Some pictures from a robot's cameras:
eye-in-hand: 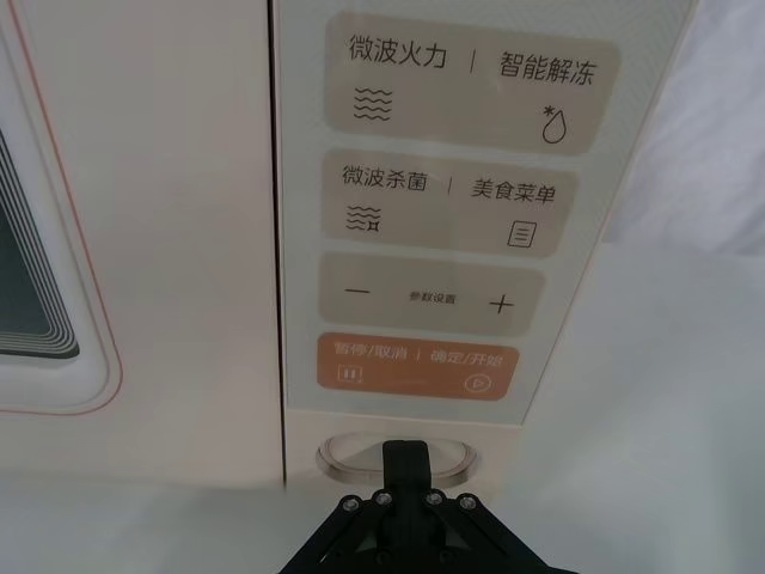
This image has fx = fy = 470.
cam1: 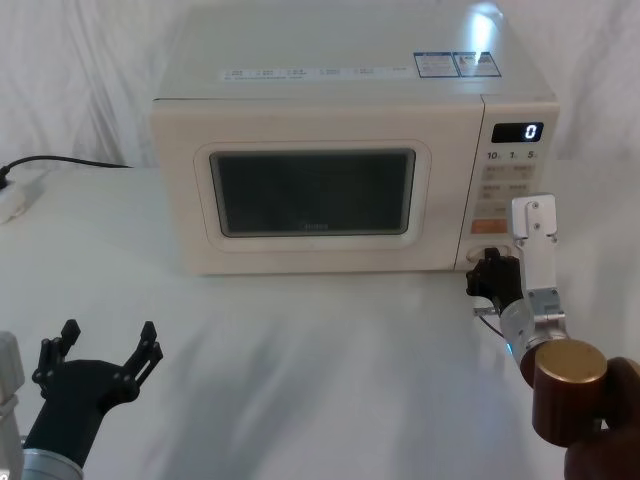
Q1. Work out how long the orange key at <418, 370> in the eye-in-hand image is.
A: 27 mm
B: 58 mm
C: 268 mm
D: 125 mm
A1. B

